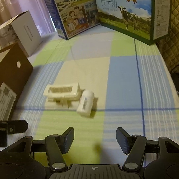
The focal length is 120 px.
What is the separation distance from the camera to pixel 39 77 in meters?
0.37

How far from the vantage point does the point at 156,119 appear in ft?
0.68

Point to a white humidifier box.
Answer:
[20, 32]

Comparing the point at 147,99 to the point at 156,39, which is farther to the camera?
the point at 156,39

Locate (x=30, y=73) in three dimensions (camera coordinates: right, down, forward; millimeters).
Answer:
(-201, -58, 393)

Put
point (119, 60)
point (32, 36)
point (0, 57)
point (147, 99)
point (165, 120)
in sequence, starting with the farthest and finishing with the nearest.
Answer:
point (32, 36)
point (0, 57)
point (119, 60)
point (147, 99)
point (165, 120)

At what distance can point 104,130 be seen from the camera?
0.723 feet

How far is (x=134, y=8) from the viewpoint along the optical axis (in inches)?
11.93

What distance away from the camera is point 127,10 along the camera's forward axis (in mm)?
333

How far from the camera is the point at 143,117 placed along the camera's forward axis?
0.712ft

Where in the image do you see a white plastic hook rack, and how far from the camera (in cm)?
(62, 92), 27.7 cm

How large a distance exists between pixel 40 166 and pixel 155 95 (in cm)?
25.3

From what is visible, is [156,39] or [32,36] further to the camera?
[32,36]

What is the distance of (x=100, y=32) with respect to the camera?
18.57 inches

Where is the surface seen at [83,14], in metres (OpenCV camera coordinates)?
(-0.027, -0.318, 0.456)

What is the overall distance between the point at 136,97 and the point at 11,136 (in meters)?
0.31

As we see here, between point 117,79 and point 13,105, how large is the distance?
293 millimetres

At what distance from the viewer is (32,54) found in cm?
49.2

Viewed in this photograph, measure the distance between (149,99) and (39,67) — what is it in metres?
0.36

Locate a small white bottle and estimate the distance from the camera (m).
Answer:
(85, 102), 0.238 m

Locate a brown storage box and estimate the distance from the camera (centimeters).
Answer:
[3,78], 27.5 centimeters
